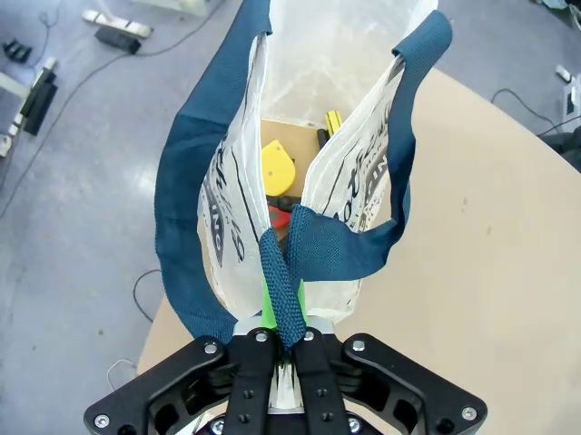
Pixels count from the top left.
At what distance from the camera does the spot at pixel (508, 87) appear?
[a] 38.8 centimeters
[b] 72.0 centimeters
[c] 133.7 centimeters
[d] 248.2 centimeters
c
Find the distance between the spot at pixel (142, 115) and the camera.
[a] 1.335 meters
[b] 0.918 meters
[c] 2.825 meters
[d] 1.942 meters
a
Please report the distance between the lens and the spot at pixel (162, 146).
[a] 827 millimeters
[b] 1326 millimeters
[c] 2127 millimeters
b
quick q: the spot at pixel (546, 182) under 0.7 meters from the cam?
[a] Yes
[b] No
a
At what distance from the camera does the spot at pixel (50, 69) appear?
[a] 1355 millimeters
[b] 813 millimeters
a
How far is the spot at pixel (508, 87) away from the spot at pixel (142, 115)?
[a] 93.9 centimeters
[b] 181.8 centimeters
b
